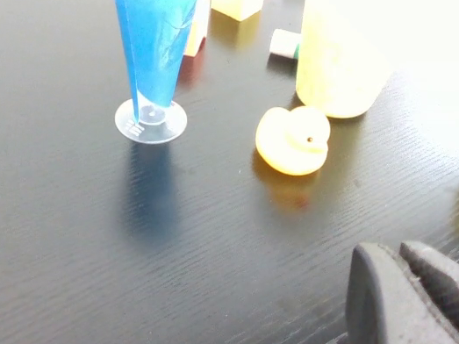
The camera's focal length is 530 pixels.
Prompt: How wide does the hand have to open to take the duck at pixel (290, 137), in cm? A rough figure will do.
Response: about 5 centimetres

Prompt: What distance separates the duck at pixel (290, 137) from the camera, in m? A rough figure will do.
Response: about 0.35 metres

